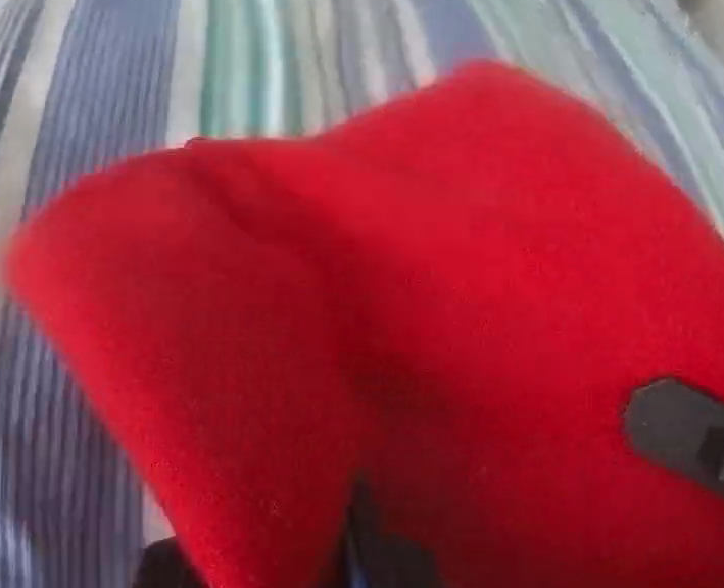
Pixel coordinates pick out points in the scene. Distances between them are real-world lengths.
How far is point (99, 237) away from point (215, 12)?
21.7cm

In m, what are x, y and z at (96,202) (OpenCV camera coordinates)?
(-0.065, -0.023, 0.146)

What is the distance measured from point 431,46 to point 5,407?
0.312m

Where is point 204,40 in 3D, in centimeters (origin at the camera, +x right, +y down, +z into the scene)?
(-7.5, -12.7, 29.1)

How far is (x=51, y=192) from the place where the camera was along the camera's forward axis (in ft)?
0.696

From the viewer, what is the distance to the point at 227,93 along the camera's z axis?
0.910ft

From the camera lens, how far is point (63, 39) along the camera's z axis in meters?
0.253

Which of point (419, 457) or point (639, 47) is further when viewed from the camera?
point (639, 47)

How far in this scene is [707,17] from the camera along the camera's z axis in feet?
4.971

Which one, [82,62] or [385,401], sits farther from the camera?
[82,62]

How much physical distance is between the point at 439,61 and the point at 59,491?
311 mm

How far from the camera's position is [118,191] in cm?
15.0

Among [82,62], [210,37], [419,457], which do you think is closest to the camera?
[419,457]

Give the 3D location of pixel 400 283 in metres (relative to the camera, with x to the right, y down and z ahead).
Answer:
(0.011, -0.003, 0.187)

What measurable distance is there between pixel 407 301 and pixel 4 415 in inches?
5.02

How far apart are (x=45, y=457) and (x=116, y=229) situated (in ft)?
0.261

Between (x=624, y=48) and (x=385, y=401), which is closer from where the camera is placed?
(x=385, y=401)

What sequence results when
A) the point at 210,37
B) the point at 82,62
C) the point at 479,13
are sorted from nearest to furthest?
the point at 82,62, the point at 210,37, the point at 479,13

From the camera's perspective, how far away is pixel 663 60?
0.584 metres

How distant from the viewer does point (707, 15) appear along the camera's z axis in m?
1.518

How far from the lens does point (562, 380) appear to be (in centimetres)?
18.1

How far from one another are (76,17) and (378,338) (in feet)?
0.726

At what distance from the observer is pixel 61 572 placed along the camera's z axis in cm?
15.5
